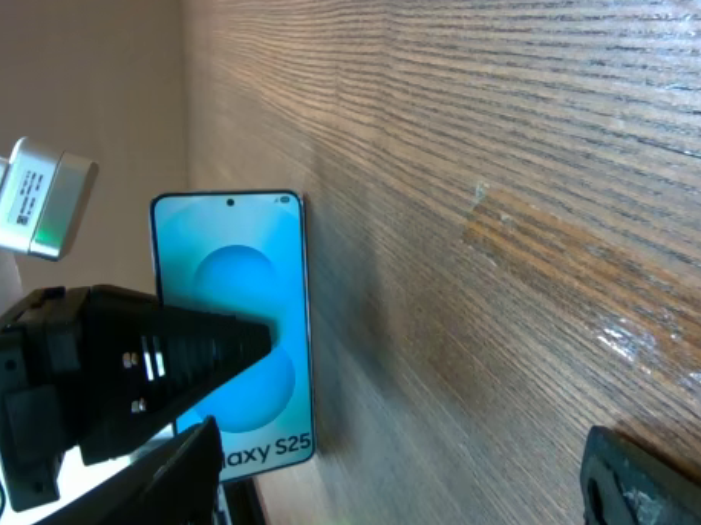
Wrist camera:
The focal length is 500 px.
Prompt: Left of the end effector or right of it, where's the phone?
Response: Left

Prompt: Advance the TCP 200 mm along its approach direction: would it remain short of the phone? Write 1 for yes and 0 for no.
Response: 0

